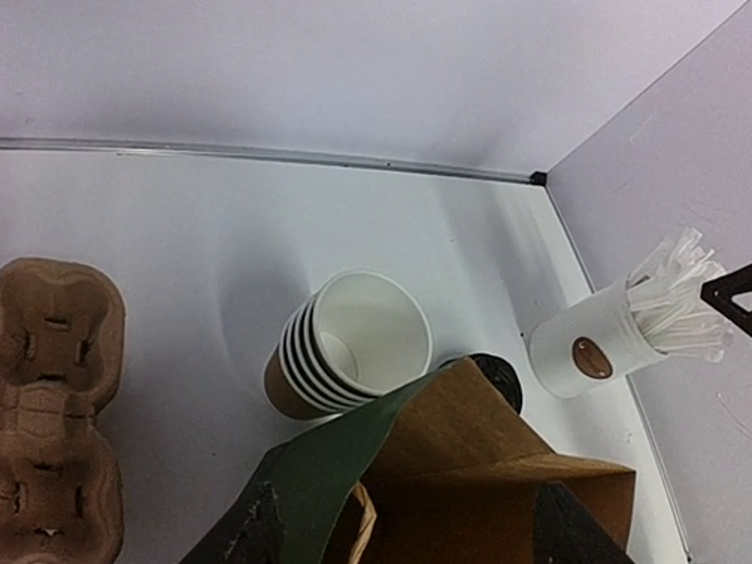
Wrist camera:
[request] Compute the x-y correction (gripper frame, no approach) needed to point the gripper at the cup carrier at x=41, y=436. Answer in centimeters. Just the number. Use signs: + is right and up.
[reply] [-22.9, -12.1]
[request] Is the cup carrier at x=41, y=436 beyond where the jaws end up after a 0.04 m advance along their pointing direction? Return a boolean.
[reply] True
